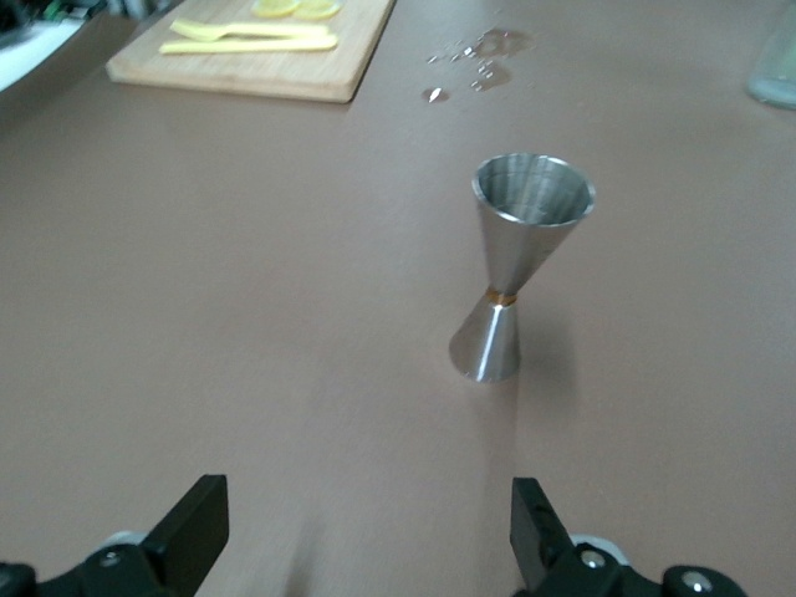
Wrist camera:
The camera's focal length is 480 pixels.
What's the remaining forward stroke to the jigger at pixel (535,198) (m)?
0.061

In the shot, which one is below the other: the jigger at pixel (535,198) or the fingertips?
The fingertips

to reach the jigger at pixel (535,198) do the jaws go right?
Yes

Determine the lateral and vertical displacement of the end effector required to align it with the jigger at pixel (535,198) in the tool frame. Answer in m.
0.070 right, 0.105 up

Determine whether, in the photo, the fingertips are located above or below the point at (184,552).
Above

